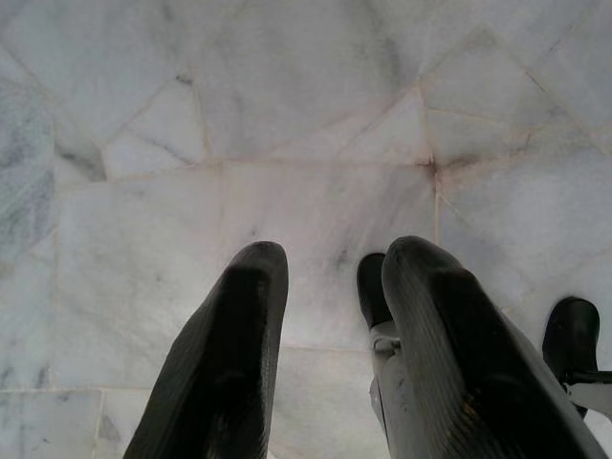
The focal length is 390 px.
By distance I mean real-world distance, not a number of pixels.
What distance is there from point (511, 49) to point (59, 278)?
35.60 inches

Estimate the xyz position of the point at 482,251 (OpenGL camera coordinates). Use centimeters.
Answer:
(28.7, -3.3, -65.1)

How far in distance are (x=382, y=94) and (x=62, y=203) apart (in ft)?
2.037

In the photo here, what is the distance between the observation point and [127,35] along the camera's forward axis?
2.346ft

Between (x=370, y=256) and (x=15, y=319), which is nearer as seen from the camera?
(x=370, y=256)

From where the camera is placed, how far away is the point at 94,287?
2.367 ft

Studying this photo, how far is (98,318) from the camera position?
2.364ft

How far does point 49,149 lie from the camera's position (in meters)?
0.730

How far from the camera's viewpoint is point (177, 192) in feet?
2.303

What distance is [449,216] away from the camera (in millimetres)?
656

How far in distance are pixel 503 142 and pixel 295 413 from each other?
1.916 ft

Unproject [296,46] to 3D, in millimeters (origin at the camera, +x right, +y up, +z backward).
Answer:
(-24, 326, -683)

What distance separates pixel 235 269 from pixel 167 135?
695 millimetres

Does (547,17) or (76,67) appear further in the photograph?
(76,67)

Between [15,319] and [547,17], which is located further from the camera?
[15,319]

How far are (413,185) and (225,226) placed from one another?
0.335m

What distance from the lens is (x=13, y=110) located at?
0.739 metres

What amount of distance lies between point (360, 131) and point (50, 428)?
2.606ft

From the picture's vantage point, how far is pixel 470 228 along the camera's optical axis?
653 millimetres

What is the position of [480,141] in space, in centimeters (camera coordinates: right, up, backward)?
(28.5, 15.2, -65.4)

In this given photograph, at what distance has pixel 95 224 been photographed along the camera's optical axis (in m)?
0.720
